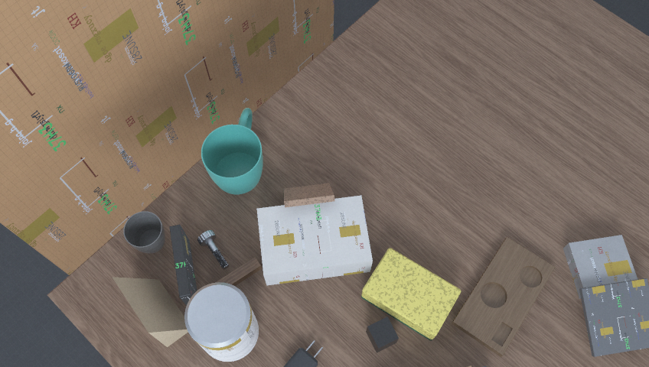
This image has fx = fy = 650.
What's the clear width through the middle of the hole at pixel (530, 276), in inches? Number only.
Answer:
1
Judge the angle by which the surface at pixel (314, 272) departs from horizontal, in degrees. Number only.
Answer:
90
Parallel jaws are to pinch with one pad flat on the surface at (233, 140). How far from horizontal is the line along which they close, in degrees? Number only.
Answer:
6
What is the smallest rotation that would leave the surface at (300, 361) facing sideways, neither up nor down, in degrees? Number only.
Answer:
90
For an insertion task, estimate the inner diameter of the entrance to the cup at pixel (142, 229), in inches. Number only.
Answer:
2
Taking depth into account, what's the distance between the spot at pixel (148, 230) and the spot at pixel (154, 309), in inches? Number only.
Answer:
5
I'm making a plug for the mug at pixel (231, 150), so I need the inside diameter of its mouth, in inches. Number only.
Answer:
3
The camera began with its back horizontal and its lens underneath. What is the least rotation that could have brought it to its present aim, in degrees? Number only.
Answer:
24
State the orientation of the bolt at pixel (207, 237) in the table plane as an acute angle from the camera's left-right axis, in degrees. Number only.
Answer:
55
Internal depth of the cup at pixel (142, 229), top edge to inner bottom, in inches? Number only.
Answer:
2
